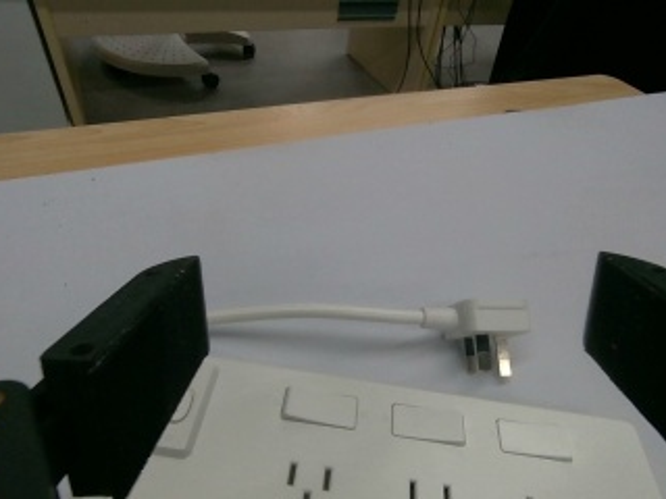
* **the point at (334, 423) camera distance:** 17.6cm
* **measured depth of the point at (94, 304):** 23.5cm
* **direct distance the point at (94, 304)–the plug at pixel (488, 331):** 19.8cm
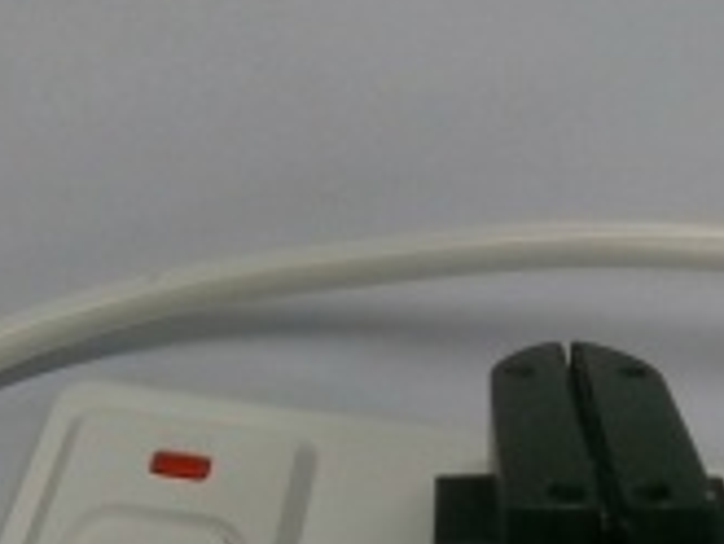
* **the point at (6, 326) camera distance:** 14.7cm
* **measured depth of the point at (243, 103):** 18.6cm
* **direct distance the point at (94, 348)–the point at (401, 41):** 8.8cm
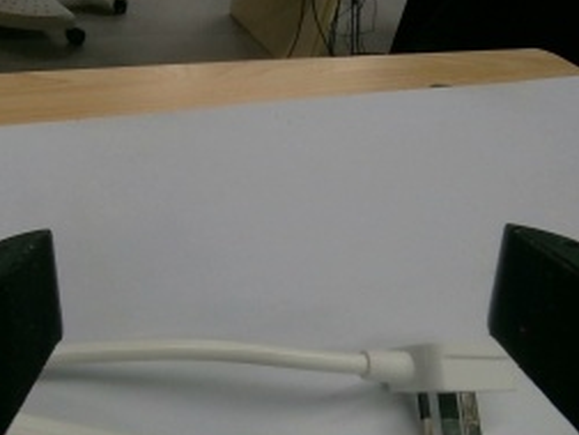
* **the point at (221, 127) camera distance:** 31.3cm
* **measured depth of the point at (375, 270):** 25.4cm
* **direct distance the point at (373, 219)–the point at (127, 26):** 179.0cm
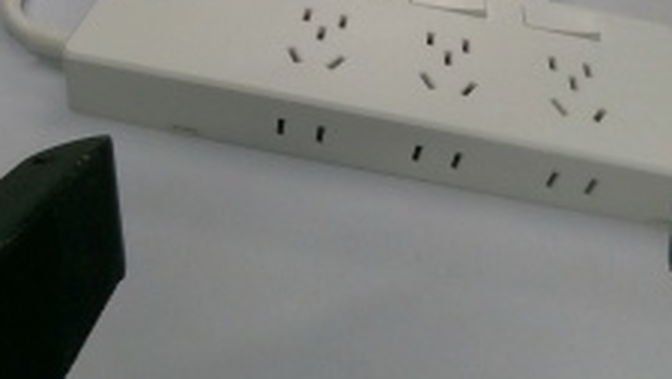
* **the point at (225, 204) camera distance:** 19.9cm
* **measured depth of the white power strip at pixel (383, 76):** 20.9cm
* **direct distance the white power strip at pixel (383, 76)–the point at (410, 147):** 2.5cm
